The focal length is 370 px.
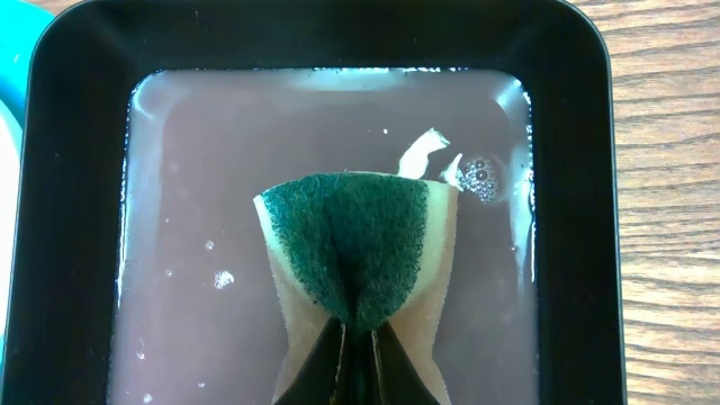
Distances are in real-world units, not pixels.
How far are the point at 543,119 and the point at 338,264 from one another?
0.339ft

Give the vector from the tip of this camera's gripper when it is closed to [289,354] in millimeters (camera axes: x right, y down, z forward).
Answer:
(-26, 24, 45)

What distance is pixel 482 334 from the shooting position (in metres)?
0.145

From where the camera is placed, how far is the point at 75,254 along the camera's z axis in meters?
0.132

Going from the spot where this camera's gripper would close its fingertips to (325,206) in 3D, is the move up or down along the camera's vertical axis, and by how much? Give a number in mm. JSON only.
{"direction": "up", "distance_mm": 33}

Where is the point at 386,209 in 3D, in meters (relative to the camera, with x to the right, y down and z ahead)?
(0.008, 0.002, 0.101)

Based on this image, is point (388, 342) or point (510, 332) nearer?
point (388, 342)

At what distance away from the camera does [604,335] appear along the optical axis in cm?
11.1

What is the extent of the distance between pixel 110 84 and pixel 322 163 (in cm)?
9.0

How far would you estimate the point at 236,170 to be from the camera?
0.501ft

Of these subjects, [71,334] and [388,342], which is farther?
[71,334]

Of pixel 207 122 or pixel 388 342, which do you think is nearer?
pixel 388 342

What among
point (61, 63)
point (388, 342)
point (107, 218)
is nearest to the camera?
point (388, 342)

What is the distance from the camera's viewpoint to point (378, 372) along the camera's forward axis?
63mm

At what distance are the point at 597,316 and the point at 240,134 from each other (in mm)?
146

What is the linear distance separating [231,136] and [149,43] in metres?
0.047

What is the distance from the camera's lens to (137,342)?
0.483ft

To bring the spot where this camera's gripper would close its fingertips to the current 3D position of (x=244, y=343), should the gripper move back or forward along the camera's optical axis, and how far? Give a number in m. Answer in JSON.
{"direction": "forward", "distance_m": 0.052}

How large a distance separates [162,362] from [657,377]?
199mm

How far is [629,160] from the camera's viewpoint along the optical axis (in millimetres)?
152

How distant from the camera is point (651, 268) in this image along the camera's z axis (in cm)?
14.8

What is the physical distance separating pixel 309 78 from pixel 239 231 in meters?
0.071

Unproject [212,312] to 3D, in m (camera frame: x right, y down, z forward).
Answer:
(-0.059, 0.045, 0.148)

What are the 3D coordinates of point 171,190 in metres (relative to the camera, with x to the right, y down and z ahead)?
(-0.078, -0.004, 0.153)

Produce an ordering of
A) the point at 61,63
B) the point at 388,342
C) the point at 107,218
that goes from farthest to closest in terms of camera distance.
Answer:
the point at 107,218
the point at 61,63
the point at 388,342

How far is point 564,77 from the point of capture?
0.419 feet

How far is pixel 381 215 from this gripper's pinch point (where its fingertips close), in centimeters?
3.2
